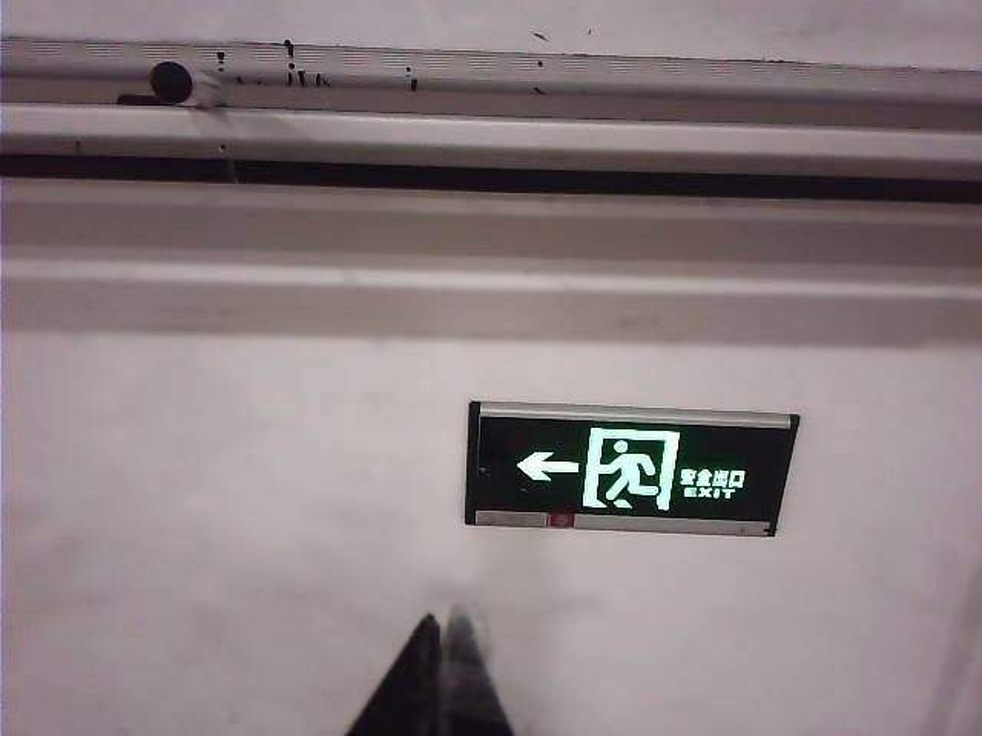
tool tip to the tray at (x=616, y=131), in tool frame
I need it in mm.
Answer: 66 mm to the right, 50 mm up and 266 mm forward
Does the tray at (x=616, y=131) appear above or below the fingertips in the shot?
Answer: above
